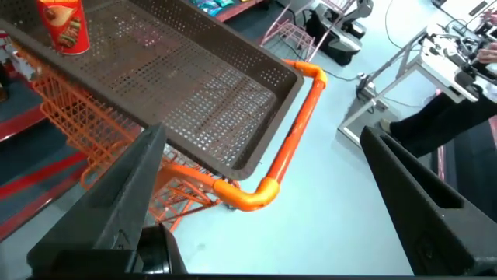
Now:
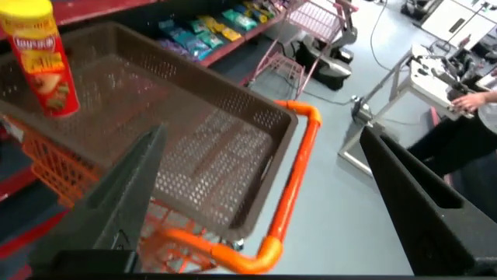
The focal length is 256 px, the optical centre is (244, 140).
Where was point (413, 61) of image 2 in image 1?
[426, 40]
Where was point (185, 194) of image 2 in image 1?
[190, 139]
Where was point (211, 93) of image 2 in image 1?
[220, 47]
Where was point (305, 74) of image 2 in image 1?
[314, 45]
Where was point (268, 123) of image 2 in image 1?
[274, 81]
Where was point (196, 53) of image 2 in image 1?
[205, 10]
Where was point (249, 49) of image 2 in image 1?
[259, 14]
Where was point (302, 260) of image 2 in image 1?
[292, 223]
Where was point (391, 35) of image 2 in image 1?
[408, 13]
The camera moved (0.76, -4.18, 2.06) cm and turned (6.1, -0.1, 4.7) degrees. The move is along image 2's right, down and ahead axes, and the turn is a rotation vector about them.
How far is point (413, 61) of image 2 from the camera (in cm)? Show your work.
Same point in image 1: (426, 40)
Lens distortion: small
With the camera's turn undone = (426, 40) rotated by (-6.1, 0.1, -4.7) degrees = (412, 56)
Disparity in y = 56 - 61 = -5 px, too small to triangulate
Depth by eye ≈ 156.8 cm
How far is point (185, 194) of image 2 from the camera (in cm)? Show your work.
Same point in image 1: (190, 139)
Lens distortion: small
With the camera's turn undone = (190, 139) rotated by (-6.1, 0.1, -4.7) degrees = (191, 171)
Disparity in y = 171 - 194 = -23 px
Pixels from centre = 171 - 140 = 31 px
Depth = (focal length * move down - pixels from centre * move ahead) / disparity = (256 * (-4.18) - 31 * 2.06) / (-23) = (-1070.08 - 63.86) / (-23) = -1133.94 / (-23) = 49.3 cm
